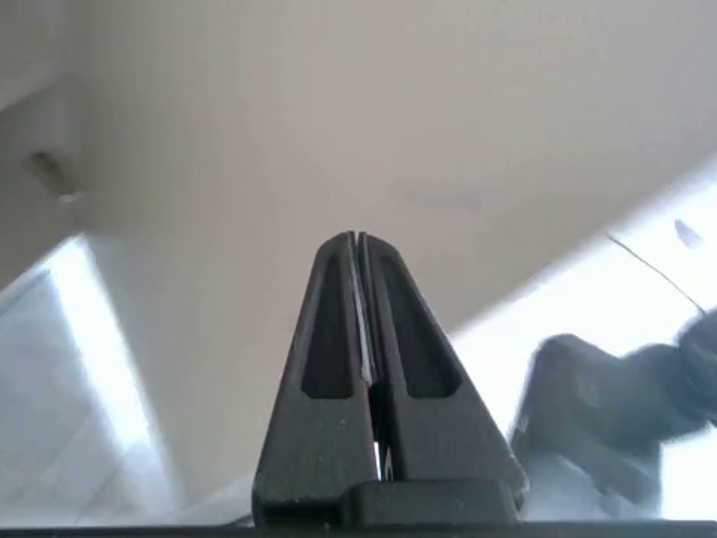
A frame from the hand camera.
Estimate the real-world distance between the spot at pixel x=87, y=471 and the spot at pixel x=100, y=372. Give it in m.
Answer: 0.140
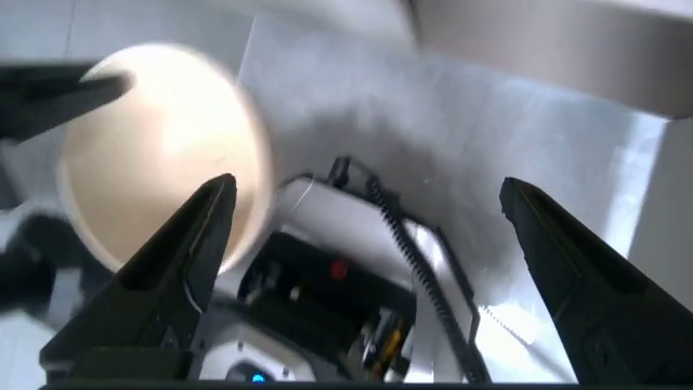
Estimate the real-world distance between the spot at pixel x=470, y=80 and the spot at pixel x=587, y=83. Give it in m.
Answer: 0.239
